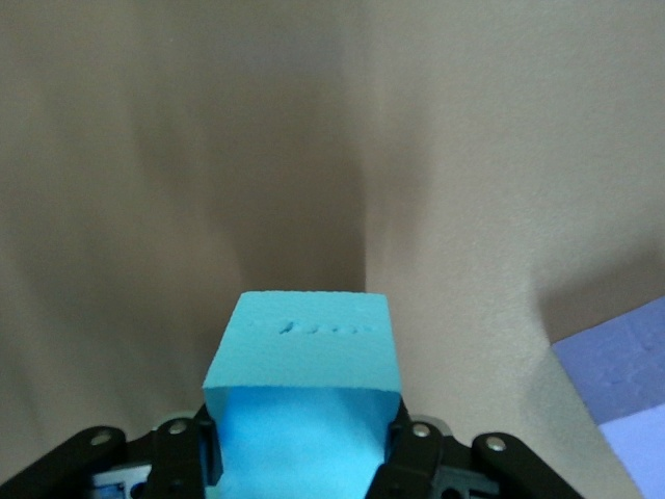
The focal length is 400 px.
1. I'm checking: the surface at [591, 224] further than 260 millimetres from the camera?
No
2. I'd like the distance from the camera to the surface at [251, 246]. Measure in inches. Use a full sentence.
The surface at [251, 246] appears at a camera distance of 8.5 inches.
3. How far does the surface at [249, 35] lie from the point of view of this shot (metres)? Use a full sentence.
Seen from the camera, the surface at [249, 35] lies at a depth of 0.184 metres.
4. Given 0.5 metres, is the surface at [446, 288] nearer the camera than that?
Yes
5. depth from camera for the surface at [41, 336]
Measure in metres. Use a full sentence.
Measured from the camera, the surface at [41, 336] is 0.265 metres away.
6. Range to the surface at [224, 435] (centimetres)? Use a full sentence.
In this image, the depth of the surface at [224, 435] is roughly 12.3 centimetres.
